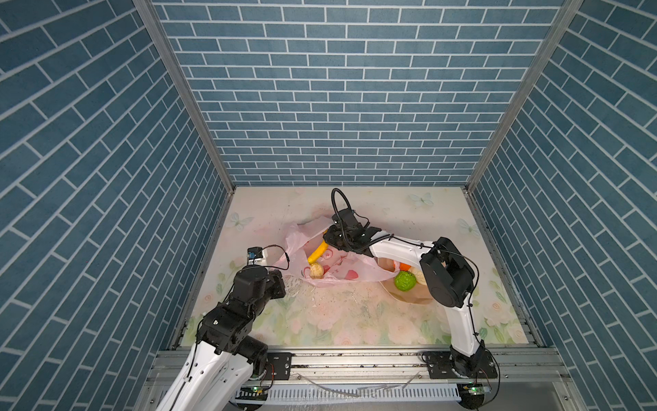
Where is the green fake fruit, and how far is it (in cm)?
(405, 281), 86.1 cm
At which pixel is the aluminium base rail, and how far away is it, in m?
(410, 367), 0.765 m
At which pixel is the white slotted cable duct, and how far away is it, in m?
(378, 393), 0.714 m
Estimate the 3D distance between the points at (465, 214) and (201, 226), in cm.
114.9
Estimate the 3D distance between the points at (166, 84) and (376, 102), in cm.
71.0
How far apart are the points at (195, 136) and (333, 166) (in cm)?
57.6
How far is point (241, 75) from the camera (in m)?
0.87
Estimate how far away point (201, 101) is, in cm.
93.9
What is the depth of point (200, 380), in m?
0.45
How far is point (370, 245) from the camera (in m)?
0.67
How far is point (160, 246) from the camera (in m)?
0.78
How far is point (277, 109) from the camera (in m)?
0.96
